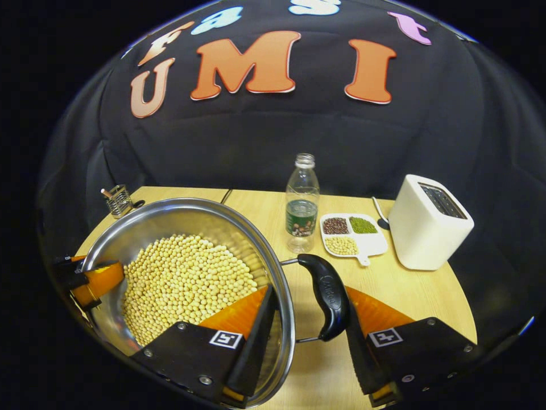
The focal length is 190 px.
**Which of the divided bean dish at (x=353, y=233) and the white toaster at (x=430, y=225) is the camera farther from? Answer in a sentence.**
For the divided bean dish at (x=353, y=233) versus the white toaster at (x=430, y=225), the deeper object is the divided bean dish.

**distance from camera to the point at (x=376, y=220)? Answer in a sentence.**
The depth at the point at (x=376, y=220) is 18.5 inches.

**the depth at the point at (x=211, y=222)? Answer in a sentence.**
Relative to the camera, the point at (x=211, y=222) sits at a depth of 8.2 inches.

**the point at (x=222, y=218) further from lens than the point at (x=291, y=288)
Return a boolean.**
false

**Tell me how far into the scene the point at (x=407, y=196) sits, measured from the camera. Answer in a sentence.**
In camera coordinates, the point at (x=407, y=196) has a depth of 13.5 inches.

**Using depth, how far is the point at (x=291, y=288) from the white toaster at (x=430, y=225)? Answer in a sentence.**
The actual distance between the point at (x=291, y=288) and the white toaster at (x=430, y=225) is close to 11.4 inches.

